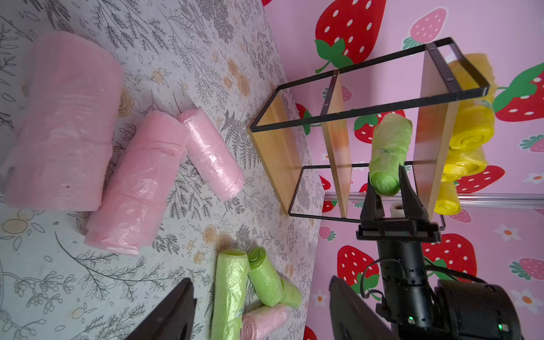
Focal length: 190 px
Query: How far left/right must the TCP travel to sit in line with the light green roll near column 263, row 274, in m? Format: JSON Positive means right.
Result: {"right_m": -0.003}
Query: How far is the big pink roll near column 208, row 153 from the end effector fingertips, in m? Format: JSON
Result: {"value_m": 0.206}
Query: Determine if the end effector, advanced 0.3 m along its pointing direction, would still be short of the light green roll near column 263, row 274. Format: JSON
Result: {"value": false}
